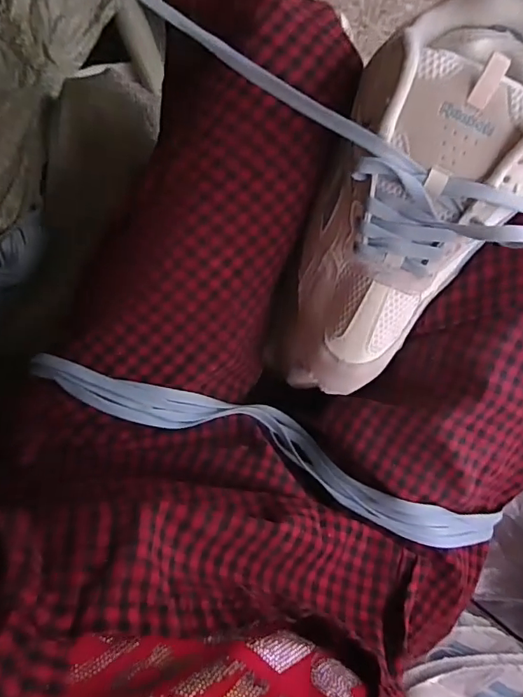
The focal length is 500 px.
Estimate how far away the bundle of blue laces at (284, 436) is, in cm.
35.7
